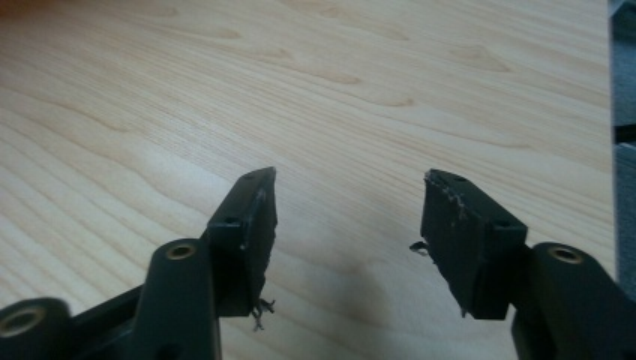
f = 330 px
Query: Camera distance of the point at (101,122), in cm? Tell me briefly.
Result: From where the picture was taken, the point at (101,122) is about 16.0cm away.
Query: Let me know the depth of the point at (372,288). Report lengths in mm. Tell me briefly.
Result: The estimated depth of the point at (372,288) from the camera is 126mm.
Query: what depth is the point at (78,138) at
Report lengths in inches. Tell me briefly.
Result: The point at (78,138) appears at a camera distance of 6.1in.
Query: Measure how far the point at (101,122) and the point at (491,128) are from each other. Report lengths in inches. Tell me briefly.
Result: As the crow flies, the point at (101,122) to the point at (491,128) is 8.0in.
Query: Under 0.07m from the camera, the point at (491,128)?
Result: no
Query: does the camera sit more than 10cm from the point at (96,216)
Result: yes
